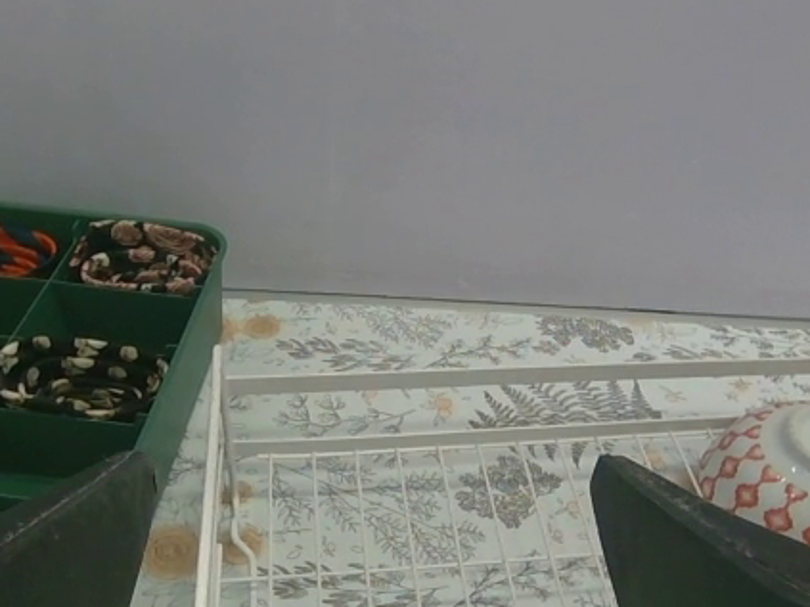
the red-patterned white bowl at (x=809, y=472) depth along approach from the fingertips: 142 mm
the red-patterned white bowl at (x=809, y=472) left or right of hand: right
